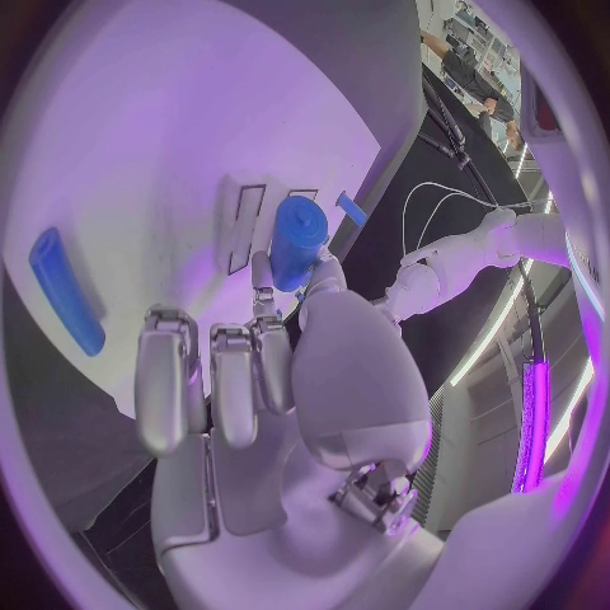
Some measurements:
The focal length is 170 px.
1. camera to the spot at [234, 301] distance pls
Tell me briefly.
I'd estimate 172 millimeters.
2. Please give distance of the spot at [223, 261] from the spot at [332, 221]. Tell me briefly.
I get 203 millimeters.
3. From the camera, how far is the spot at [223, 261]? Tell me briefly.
Looks like 109 millimeters.
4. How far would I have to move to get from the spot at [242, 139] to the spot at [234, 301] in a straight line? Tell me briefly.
About 128 millimeters, straight-line.
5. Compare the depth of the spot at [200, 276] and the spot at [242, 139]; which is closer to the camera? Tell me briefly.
I'd say the spot at [242, 139].
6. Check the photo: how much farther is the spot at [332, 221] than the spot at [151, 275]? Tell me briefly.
Depth difference is 190 millimeters.
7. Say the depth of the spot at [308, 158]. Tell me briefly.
That's 119 millimeters.
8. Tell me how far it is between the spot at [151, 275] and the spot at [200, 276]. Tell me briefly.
Somewhere around 37 millimeters.
